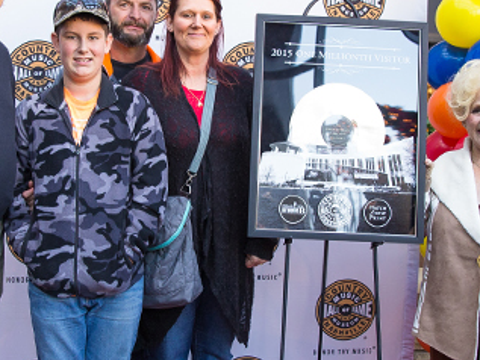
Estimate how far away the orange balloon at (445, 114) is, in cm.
256.8
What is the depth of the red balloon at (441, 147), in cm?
273.9
